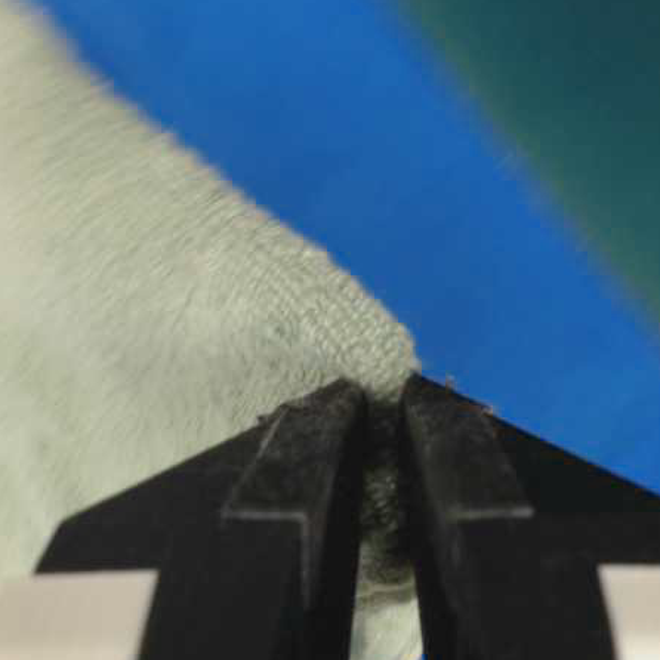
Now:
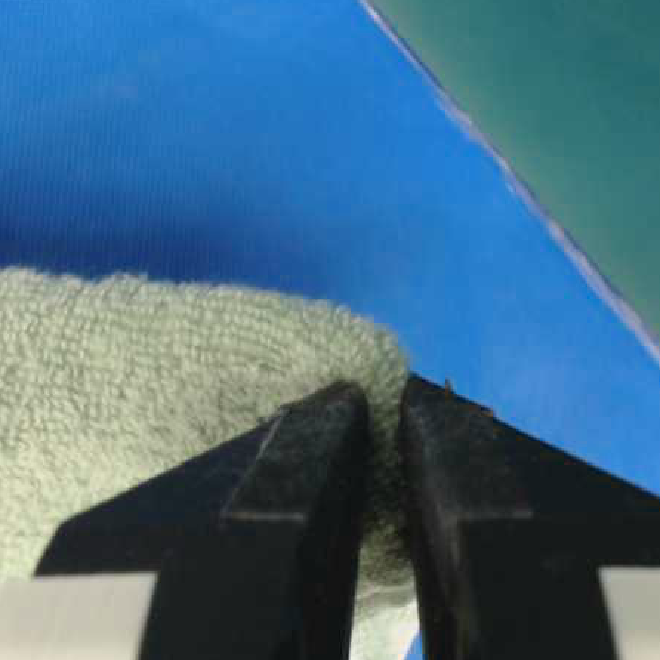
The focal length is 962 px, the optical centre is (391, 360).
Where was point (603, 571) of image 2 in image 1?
on the gripper
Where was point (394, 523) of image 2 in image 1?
moved
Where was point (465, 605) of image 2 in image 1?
on the gripper
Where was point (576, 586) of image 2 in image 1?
on the gripper
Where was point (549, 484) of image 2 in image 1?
on the gripper
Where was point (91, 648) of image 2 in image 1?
on the gripper
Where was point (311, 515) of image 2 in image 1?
on the gripper
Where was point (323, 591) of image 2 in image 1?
on the gripper
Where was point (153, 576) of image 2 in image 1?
on the gripper
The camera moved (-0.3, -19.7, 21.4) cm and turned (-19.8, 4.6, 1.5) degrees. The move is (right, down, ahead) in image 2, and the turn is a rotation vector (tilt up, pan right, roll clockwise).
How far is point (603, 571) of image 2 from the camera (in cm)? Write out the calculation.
Same point in image 1: it moves with the camera, so can't triangulate
Estimated depth ≈ 8.0 cm
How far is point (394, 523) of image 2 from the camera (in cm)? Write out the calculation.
Same point in image 1: it moved, so can't triangulate
Estimated depth ≈ 14.3 cm
